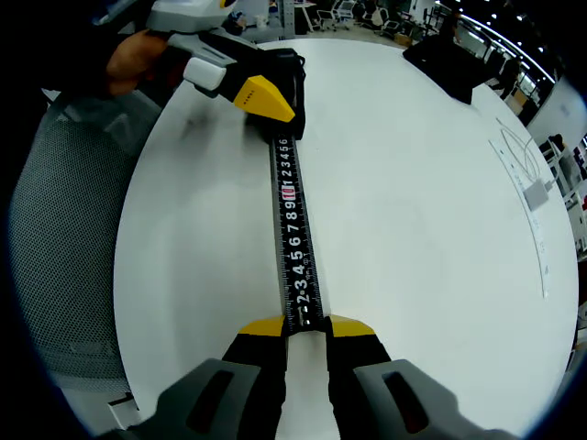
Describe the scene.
A gripper with yellow-tipped fingers holds the end of a black tape measure stretched over a white table. At the other end, a hand-held device with a yellow part is at the tape's dark case. A white cable and a long thin strip lie on the right, with office chairs in the background.
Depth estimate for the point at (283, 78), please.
About 5 in from the camera.
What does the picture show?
A black tape measure is being pulled out across a white table between two gripping devices in an office-like room.
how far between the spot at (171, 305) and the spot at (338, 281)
5 in
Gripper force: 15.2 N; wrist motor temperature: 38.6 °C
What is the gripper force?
The gripper force is 15.2 N.
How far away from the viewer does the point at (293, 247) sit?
It's 5 in away.
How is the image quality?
The table is bright and the tape's numbers are readable, but the wide-angle view is distorted with dark edges.
